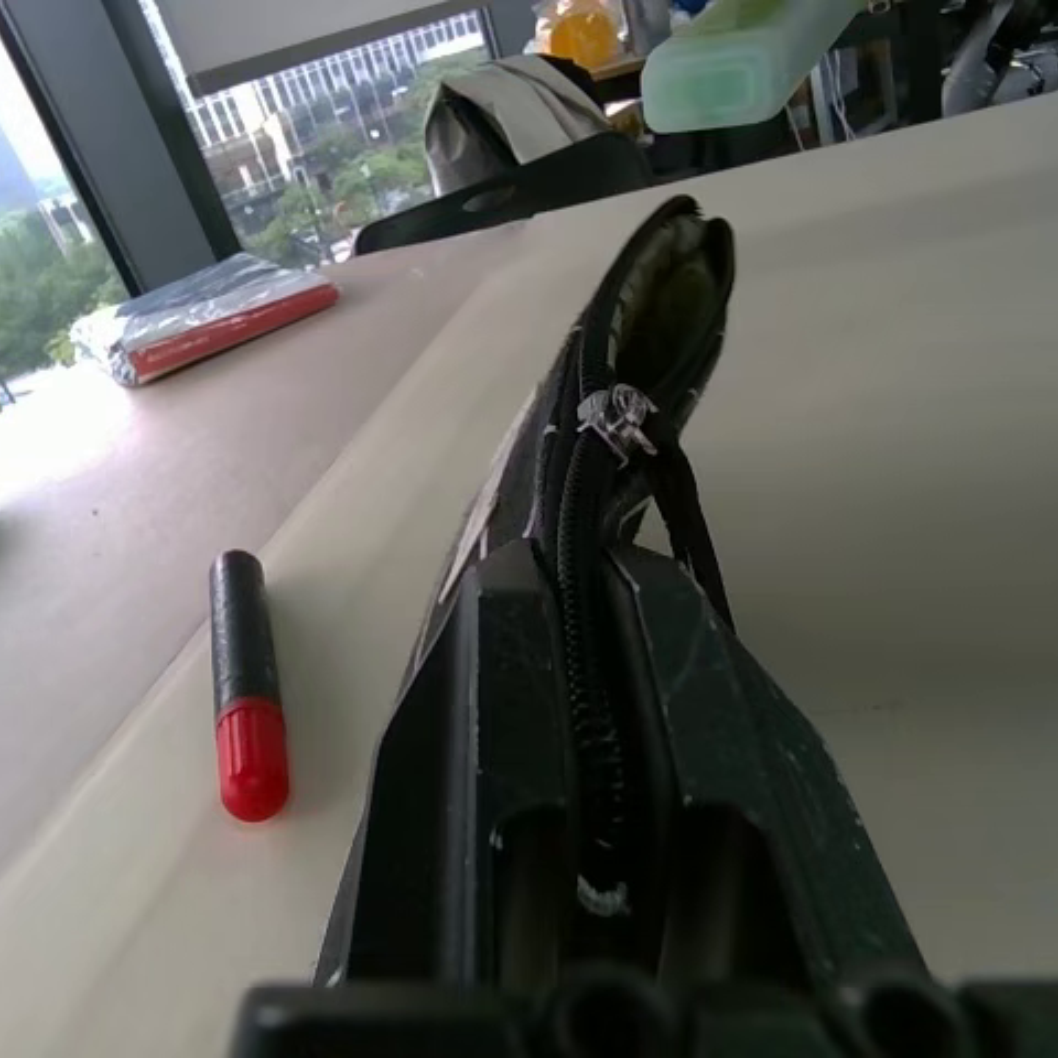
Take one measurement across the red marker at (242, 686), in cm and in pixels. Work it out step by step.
True size ≈ 1.7 cm
Edge pixels: (215, 688), (277, 684)
Apparent size = √((277 − 215)² + (688 − 684)²) = 62 px
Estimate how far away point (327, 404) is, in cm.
44.5
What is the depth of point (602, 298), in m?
0.133
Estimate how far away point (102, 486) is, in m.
0.437
